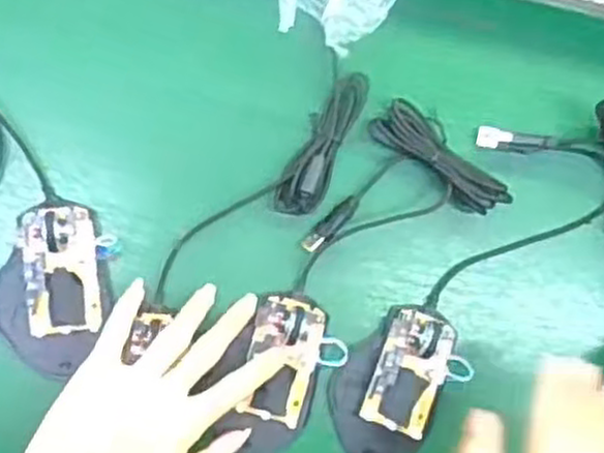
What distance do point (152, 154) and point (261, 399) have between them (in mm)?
177

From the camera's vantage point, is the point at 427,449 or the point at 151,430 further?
the point at 427,449

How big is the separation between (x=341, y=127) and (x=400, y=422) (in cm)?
20.0

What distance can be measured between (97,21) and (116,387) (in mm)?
237

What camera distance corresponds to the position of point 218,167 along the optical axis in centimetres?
53.0

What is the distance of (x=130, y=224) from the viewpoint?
51.8 cm

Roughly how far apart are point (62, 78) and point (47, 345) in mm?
174

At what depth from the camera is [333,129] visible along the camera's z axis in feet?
1.73

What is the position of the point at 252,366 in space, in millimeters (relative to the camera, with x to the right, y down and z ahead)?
(-32, 90, 512)

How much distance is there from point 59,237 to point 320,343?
7.16 inches

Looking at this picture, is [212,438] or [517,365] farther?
[517,365]

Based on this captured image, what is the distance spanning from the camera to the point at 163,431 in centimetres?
47.6

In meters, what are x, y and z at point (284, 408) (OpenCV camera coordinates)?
(-0.011, 0.119, 0.522)

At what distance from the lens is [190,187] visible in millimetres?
526

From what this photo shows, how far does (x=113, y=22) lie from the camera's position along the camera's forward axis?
0.52 metres

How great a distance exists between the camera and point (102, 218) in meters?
0.51

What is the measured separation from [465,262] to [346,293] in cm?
8.5

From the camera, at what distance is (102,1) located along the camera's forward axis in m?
0.52

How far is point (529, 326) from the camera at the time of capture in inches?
22.14

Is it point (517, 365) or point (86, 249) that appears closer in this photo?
point (86, 249)

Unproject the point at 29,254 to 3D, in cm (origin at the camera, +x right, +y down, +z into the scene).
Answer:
(-17.2, 1.8, 49.7)
